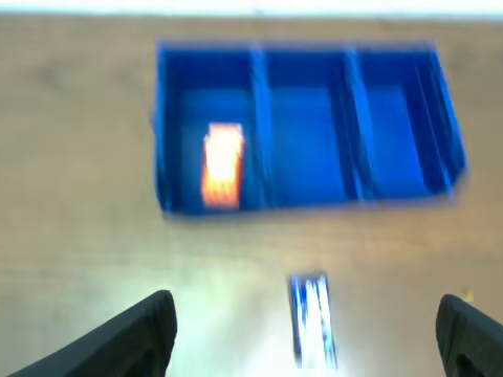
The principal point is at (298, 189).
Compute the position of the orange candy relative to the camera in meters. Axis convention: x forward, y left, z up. (0.340, 0.075, 0.012)
